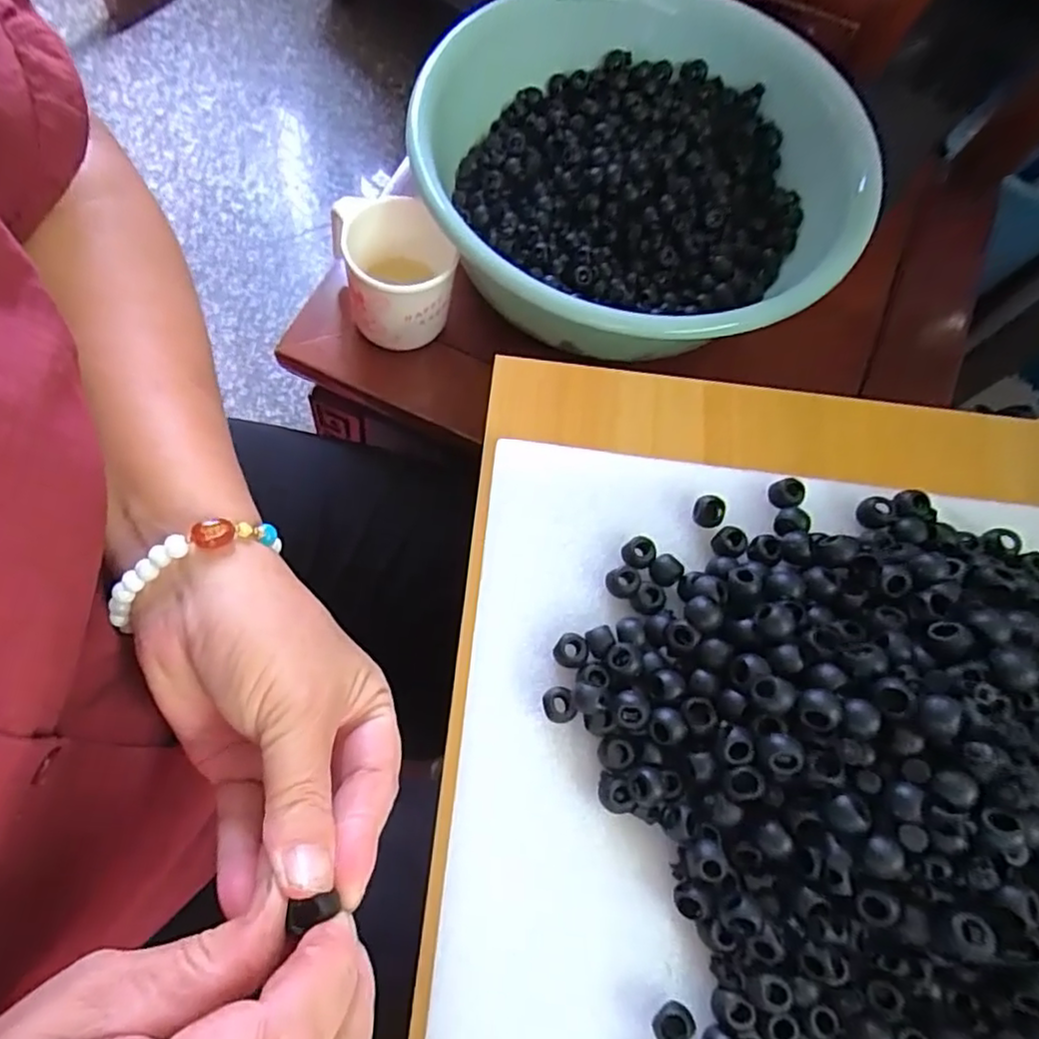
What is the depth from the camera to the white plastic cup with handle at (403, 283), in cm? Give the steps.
Edges: (396, 195), (396, 352)
Actual span parallel to the image plane ~ 11.0 cm
Span in pixels = 352 - 195 = 157 px
Focal length ~ 630 px
Distance = focal length * actual span / span in pixels = 630 * 11.0 / 157 = 44.1 cm
